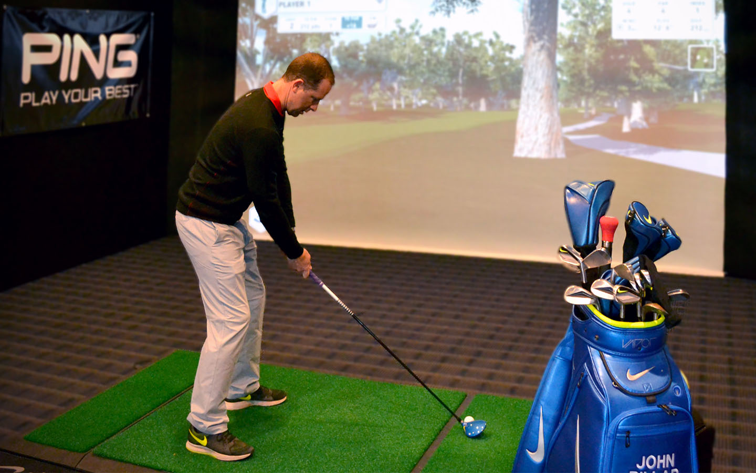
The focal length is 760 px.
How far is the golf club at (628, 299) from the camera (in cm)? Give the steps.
Opposite edges: (624, 286), (624, 320)
Physical span: about 8.9 cm
Span in pixels = 320 - 286 = 34 px
Depth = focal length * physical span / span in pixels = 760 * 8.9 / 34 = 198.9 cm
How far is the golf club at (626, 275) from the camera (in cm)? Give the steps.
Opposite edges: (613, 267), (638, 287)
Physical span: about 8.1 cm
Span in pixels = sqrt((638 - 613)^2 + (287 - 267)^2) = 32 px
Depth = focal length * physical span / span in pixels = 760 * 8.1 / 32 = 192.4 cm
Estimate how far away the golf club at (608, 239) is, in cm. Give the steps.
Opposite edges: (616, 217), (608, 254)
Physical span: about 10.3 cm
Span in pixels = sqrt((616 - 608)^2 + (254 - 217)^2) = 38 px
Depth = focal length * physical span / span in pixels = 760 * 10.3 / 38 = 206.0 cm
